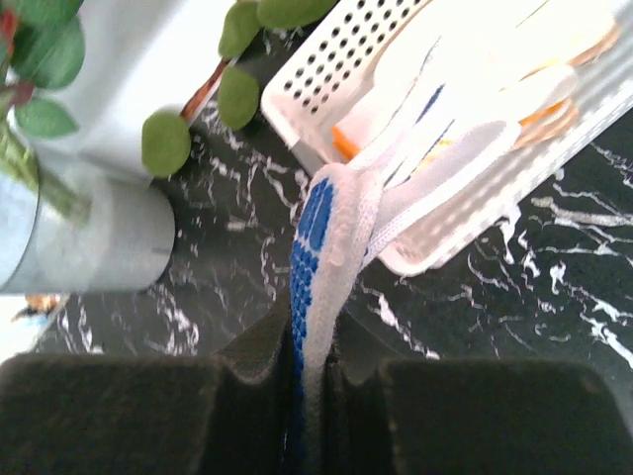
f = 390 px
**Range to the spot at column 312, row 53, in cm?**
About 33.0 cm

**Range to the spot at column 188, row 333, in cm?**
About 45.1 cm

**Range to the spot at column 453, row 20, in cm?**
About 34.8 cm

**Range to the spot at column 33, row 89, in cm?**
About 23.8 cm

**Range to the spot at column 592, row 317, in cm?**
About 27.6 cm

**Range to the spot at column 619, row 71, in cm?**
About 28.5 cm

